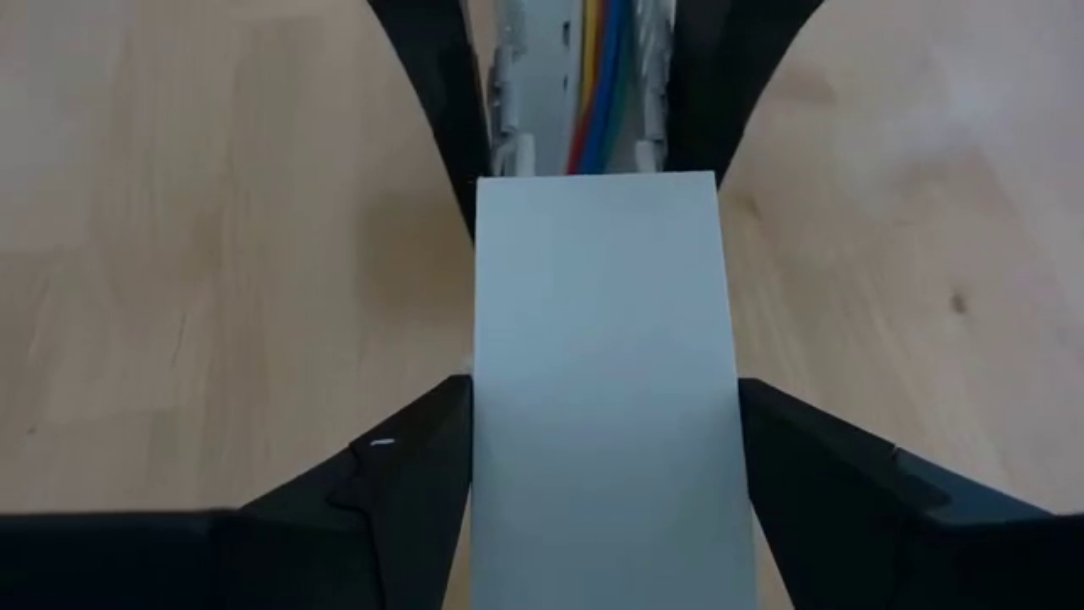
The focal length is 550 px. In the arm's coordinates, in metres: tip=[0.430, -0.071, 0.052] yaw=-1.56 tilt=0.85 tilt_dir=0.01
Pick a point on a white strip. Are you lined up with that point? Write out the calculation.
White strip: pixel (612, 526)
Spot straight below the gripper: (601, 401)
Offset right in the image ≈ 0.001 m
Offset up in the image ≈ -0.023 m
Image right, in the arm's axes = (cos(yaw), sin(yaw)) = (cos(-1.56), sin(-1.56)) = (0.011, -1.000)
Image up, in the arm's axes = (-sin(yaw), cos(yaw)) = (1.000, 0.011)
Move = offset right × image right + offset up × image up = 0.001 × (0.011, -1.000) + (-0.023) × (1.000, 0.011) = (-0.023, -0.001) m
New position = tip + move = (0.430, -0.071) + (-0.023, -0.001) = (0.407, -0.072) m
Distance to move = √((-0.023)² + (-0.001)²) = 0.023 m
Lined up (within 0.02 m)? 0.023 ≥ 0.02, so no
